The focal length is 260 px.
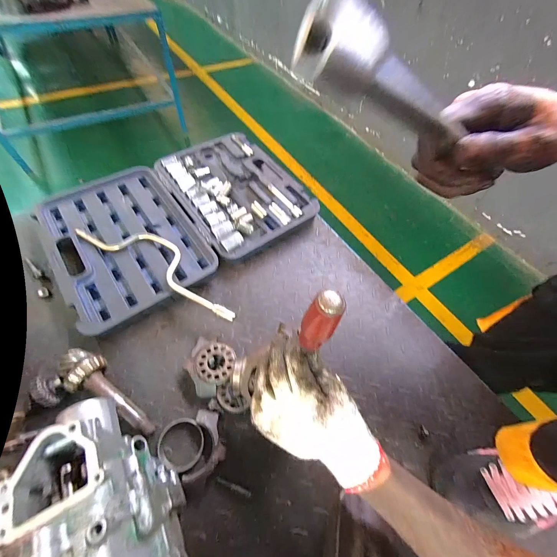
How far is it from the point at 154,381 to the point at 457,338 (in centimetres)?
133.4

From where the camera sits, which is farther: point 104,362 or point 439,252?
point 439,252

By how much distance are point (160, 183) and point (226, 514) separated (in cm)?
67.8

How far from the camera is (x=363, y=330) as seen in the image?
0.526 metres

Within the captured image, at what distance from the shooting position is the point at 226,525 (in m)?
0.368

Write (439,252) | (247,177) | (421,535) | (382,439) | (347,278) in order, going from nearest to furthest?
(421,535) → (382,439) → (347,278) → (247,177) → (439,252)

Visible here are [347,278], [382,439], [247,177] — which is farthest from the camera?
[247,177]

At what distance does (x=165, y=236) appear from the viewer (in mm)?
599

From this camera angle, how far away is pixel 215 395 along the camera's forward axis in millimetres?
442

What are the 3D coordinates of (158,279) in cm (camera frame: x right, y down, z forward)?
(-24.5, 0.3, 54.0)

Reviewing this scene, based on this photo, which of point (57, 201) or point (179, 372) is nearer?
point (179, 372)

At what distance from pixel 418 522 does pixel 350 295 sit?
1.226ft

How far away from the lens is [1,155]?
1.647 metres

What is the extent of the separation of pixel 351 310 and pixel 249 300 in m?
0.214

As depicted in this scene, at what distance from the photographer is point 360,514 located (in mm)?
325

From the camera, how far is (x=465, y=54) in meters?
1.375

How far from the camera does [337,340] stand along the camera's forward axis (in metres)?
0.511

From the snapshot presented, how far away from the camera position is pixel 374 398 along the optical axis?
46.8 centimetres

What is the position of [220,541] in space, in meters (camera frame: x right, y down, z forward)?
(-0.079, 0.357, 0.359)

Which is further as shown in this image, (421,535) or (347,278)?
(347,278)

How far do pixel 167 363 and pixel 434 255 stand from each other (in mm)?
1630

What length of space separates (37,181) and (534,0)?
2837mm

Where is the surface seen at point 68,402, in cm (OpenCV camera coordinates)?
(-35.3, 20.7, 44.3)
